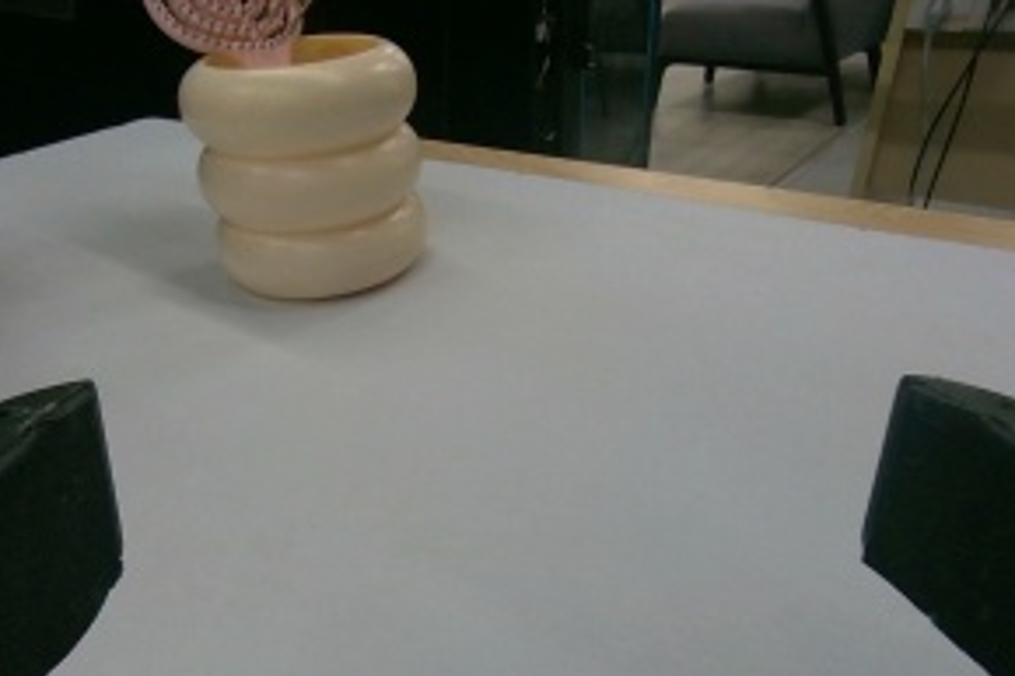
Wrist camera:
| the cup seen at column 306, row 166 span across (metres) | 0.097 |
